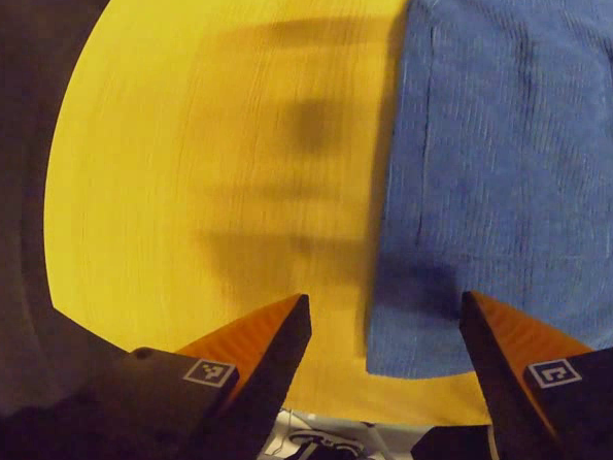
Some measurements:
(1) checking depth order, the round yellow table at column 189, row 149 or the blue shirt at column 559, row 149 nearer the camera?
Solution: the blue shirt
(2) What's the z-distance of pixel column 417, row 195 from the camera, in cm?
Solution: 13.8 cm
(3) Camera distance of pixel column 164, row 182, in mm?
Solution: 197 mm
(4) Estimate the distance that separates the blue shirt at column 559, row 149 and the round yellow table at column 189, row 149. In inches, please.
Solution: 7.9 in
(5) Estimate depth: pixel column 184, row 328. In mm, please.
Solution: 203 mm
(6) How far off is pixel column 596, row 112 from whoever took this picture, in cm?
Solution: 10.3 cm
